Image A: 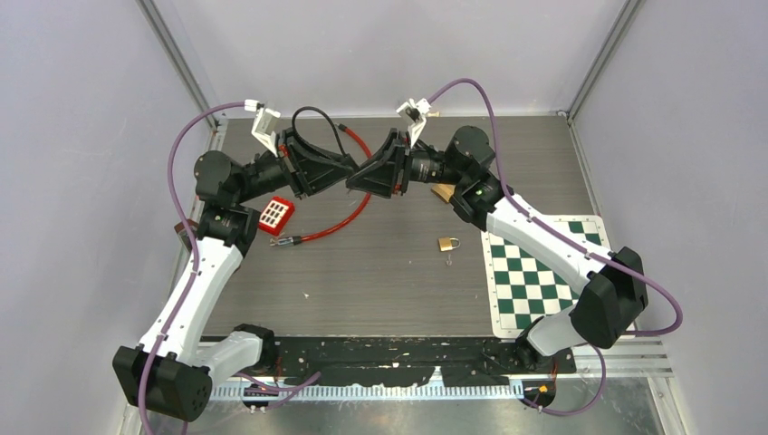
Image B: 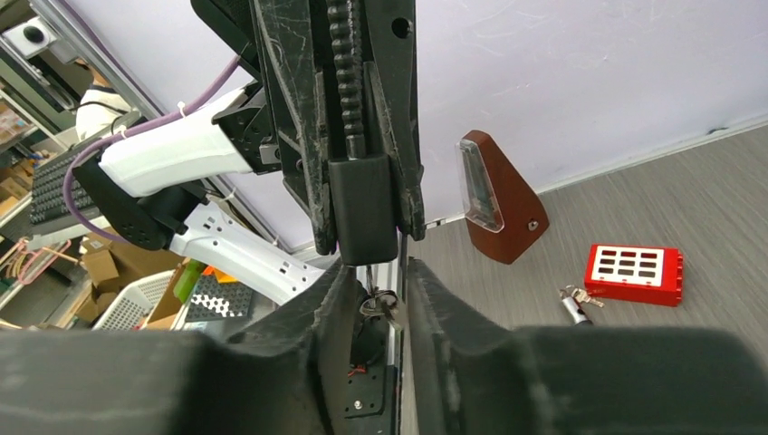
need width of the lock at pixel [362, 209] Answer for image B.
The lock at pixel [362, 209] measures 0.7 inches across.

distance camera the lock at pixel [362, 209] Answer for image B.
Measured from the camera, the lock at pixel [362, 209] is 4.6 inches away.

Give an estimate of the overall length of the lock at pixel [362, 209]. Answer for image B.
At full length, the lock at pixel [362, 209] measures close to 1.2 inches.

